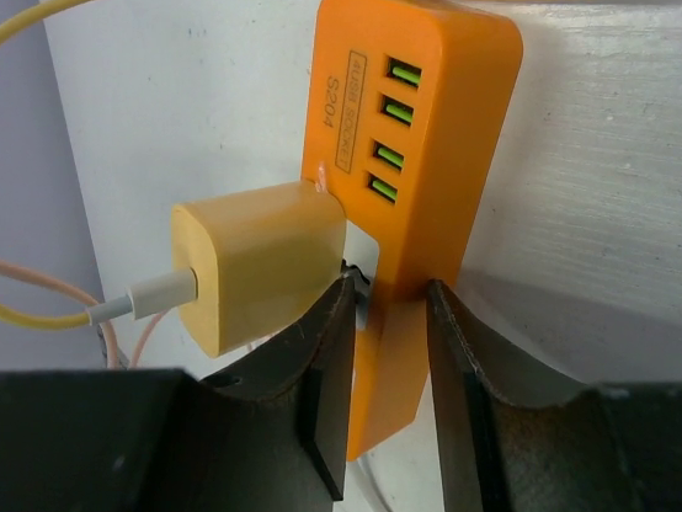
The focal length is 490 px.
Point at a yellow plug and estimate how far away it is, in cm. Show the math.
Position in the image: (262, 250)
Edge pixels: (197, 280), (342, 252)
Apparent size = sqrt((342 - 197)**2 + (280 - 252)**2) = 148 px
Real size ~ 4.2 cm
Depth = focal length * real size / apparent size = 490 * 4.2 / 148 = 13.9 cm
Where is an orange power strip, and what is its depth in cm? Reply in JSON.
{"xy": [414, 74], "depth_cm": 11.6}
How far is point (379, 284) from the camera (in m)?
0.139
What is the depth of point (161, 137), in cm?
32.3
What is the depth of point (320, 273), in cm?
14.6
